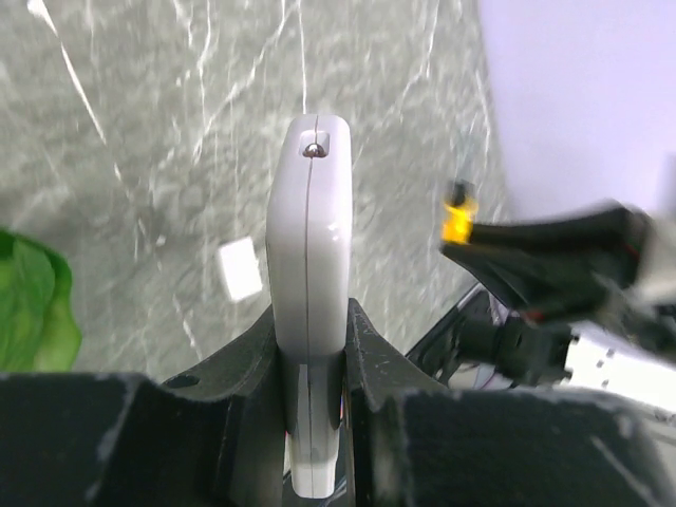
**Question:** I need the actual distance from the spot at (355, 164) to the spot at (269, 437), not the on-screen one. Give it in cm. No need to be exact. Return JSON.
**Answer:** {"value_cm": 40}

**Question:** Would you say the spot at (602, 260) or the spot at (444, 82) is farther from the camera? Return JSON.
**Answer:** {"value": "spot at (444, 82)"}

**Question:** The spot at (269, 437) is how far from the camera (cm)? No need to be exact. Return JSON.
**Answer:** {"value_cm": 8}

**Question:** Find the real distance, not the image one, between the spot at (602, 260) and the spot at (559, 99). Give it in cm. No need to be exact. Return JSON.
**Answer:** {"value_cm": 50}

